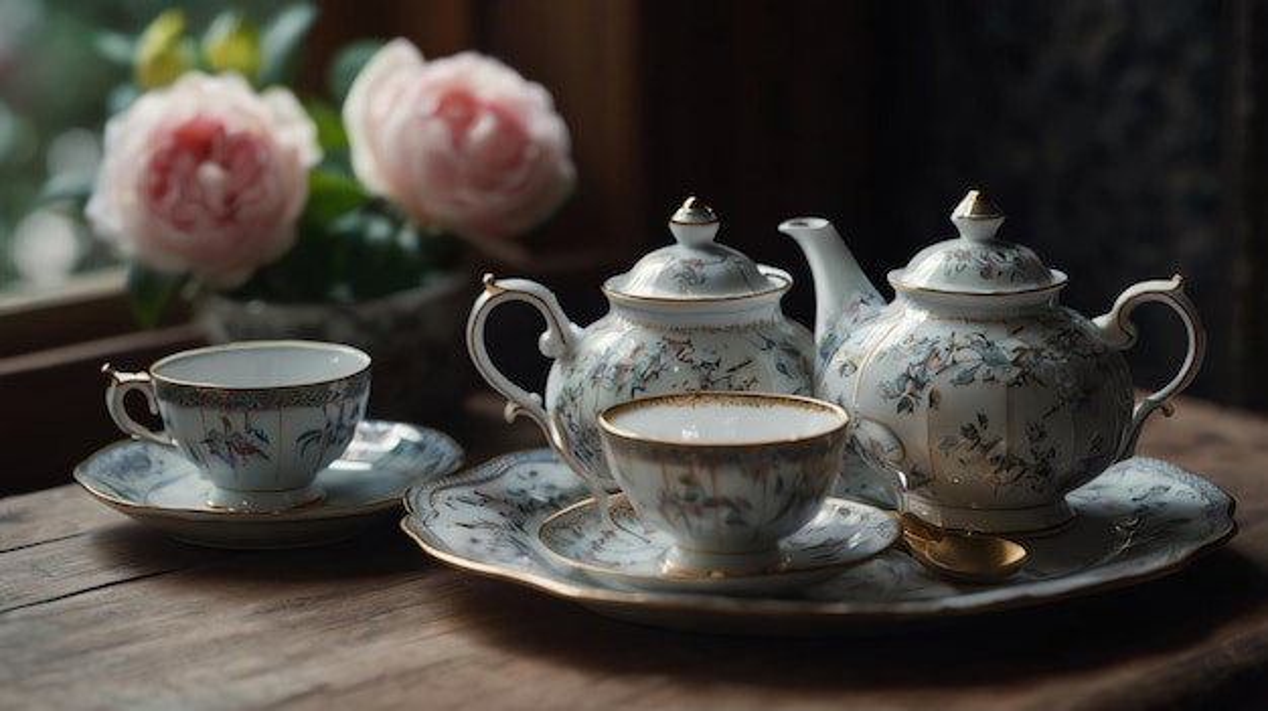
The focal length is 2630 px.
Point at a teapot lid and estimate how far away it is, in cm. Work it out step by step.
Location: (695, 264)
Edge pixels: (610, 278), (790, 278)
Size in the image = 790 − 610 = 180 px
Real size ≈ 7.3 cm
Depth = focal length × real size / size in the image = 2630 × 7.3 / 180 = 106.7 cm
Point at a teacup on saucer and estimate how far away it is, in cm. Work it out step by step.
Location: (319, 521)
Edge pixels: (96, 497), (460, 464)
Size in the image = √((460 − 96)² + (497 − 464)²) = 365 px
Real size ≈ 15.7 cm
Depth = focal length × real size / size in the image = 2630 × 15.7 / 365 = 113.1 cm
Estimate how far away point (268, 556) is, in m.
1.077
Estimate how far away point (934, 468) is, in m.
1.030
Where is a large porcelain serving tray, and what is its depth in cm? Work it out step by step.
Location: (869, 590)
Edge pixels: (402, 523), (1222, 541)
Size in the image = √((1222 − 402)² + (541 − 523)²) = 820 px
Real size ≈ 32.2 cm
Depth = focal length × real size / size in the image = 2630 × 32.2 / 820 = 103.3 cm
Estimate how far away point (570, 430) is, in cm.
107.5
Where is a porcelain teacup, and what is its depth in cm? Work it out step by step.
Location: (252, 414)
Edge pixels: (106, 408), (363, 416)
Size in the image = √((363 − 106)² + (416 − 408)²) = 257 px
Real size ≈ 10.5 cm
Depth = focal length × real size / size in the image = 2630 × 10.5 / 257 = 107.5 cm
